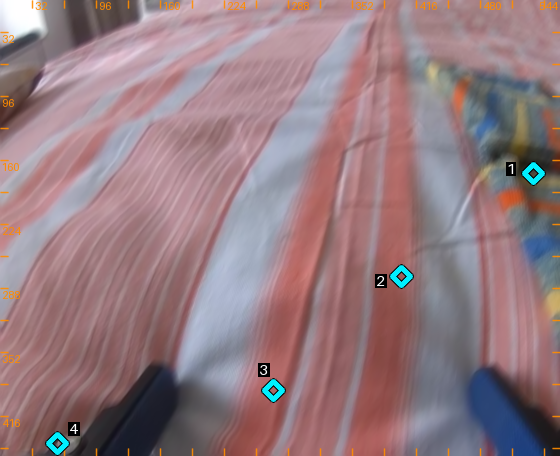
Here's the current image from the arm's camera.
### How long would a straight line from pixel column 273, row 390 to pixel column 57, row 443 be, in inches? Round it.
2

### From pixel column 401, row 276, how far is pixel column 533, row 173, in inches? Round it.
4

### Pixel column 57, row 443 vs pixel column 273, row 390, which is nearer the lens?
pixel column 57, row 443

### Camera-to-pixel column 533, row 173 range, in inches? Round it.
6

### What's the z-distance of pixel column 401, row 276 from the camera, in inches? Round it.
4

